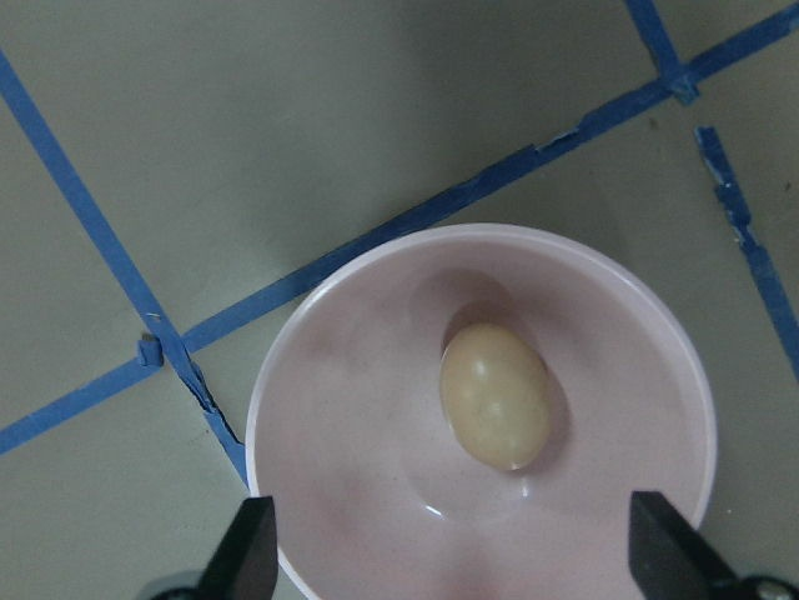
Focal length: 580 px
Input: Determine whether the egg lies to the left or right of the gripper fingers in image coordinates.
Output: right
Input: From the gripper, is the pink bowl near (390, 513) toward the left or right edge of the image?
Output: left
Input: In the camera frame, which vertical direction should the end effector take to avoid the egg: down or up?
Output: down
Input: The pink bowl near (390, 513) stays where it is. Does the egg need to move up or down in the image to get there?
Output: down
